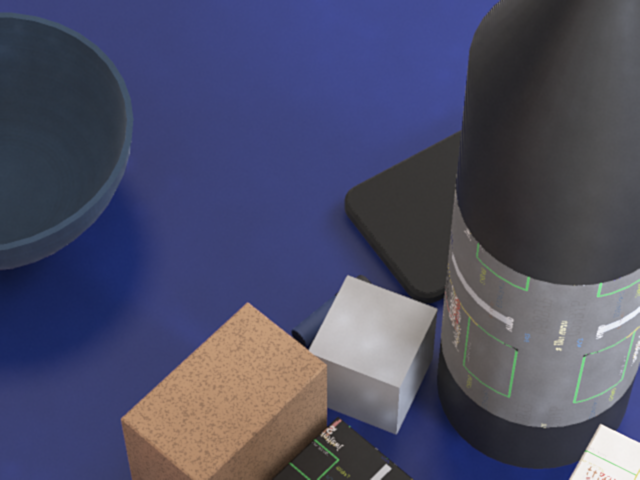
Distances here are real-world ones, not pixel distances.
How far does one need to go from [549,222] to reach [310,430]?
19.1cm

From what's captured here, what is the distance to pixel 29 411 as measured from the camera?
2.901ft

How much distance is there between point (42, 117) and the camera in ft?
3.15

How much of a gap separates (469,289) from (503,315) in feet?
0.06

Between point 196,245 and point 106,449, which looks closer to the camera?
point 106,449

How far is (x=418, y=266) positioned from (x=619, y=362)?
0.14 meters

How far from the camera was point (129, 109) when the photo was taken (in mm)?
906

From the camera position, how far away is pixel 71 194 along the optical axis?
37.11 inches

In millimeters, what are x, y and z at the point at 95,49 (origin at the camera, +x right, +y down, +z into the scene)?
(-107, -91, 926)

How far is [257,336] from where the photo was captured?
825mm

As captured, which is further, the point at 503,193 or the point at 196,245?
the point at 196,245

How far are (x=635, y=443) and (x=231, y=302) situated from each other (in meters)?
0.30

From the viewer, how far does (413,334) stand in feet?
2.81

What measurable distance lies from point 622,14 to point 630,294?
0.484 feet

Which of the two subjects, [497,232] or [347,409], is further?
[347,409]

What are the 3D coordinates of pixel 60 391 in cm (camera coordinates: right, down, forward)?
(-11.9, 6.9, 89.0)

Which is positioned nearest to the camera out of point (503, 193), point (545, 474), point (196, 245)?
point (503, 193)

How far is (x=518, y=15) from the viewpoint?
2.207 feet

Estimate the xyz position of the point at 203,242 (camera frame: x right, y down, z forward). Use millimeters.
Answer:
(-56, 1, 934)

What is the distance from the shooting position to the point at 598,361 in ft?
2.60

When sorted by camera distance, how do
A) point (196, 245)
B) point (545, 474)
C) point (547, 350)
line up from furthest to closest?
point (196, 245), point (545, 474), point (547, 350)

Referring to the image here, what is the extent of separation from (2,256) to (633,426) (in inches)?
11.57

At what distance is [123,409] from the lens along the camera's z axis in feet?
2.90
